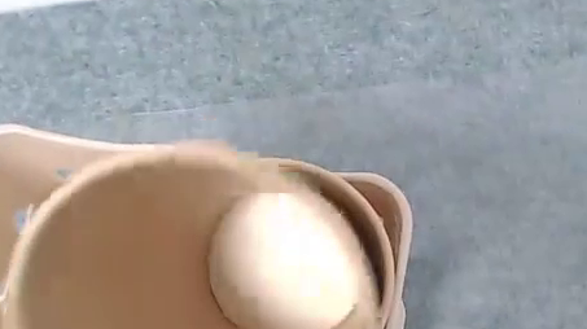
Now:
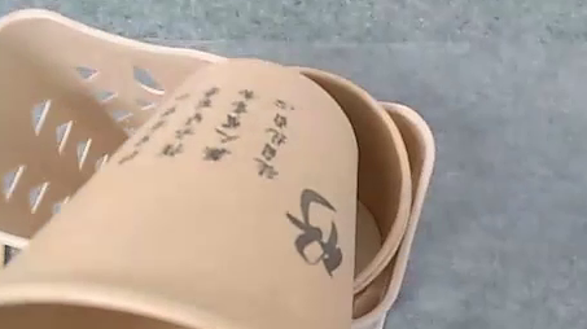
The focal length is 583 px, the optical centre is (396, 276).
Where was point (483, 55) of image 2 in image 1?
[468, 85]
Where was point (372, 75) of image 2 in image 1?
[359, 121]
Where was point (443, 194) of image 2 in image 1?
[444, 232]
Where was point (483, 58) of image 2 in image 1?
[469, 89]
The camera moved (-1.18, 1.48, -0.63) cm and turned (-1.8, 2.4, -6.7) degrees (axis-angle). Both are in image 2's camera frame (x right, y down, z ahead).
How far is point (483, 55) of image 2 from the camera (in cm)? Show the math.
Match in image 1: (468, 85)
Lens distortion: small
Corrected for the turn = (468, 85) rotated by (1.8, -2.4, 6.7) degrees = (467, 74)
Disparity in y = 74 - 55 = 19 px
Pixels from centre = 74 - 276 = -202 px
Depth = (focal length · move down - pixels from centre · move ahead) / disparity = (583 · 1.48 - (-202) · (-0.63)) / 19 = (862.84 - 127.26) / 19 = 735.58 / 19 = 38.7 cm
